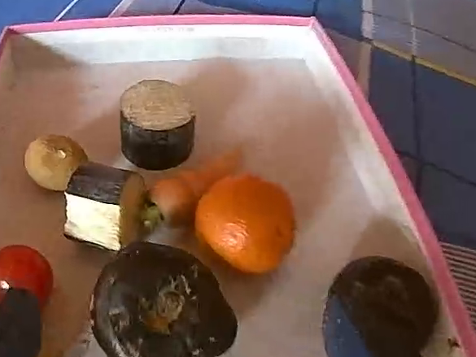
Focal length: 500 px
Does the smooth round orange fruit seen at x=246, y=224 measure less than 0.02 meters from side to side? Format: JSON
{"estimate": false}
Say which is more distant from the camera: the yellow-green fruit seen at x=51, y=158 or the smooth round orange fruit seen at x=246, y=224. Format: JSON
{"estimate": "yellow-green fruit"}
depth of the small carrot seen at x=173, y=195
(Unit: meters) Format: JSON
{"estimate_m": 0.202}
